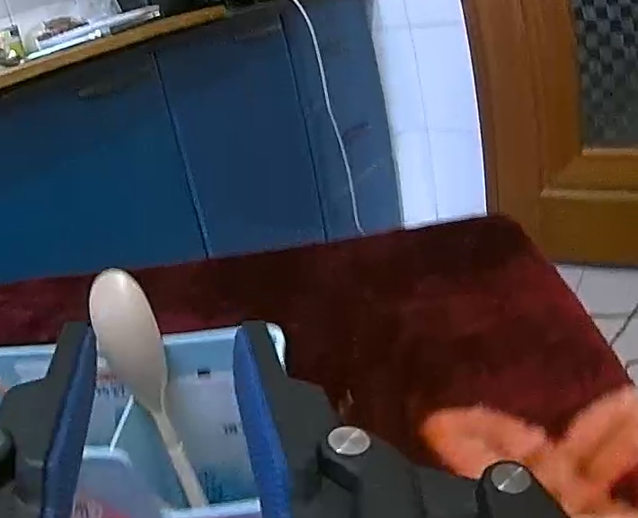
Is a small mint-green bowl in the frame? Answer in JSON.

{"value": false}

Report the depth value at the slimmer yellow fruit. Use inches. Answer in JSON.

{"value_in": null}

